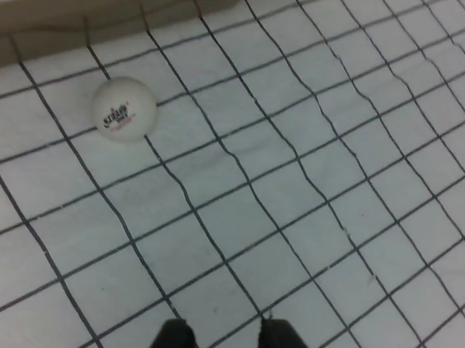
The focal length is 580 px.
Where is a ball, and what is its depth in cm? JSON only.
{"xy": [124, 109], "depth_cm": 35.4}
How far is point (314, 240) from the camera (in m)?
0.394
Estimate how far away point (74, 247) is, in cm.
32.8
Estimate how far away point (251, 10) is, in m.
0.460
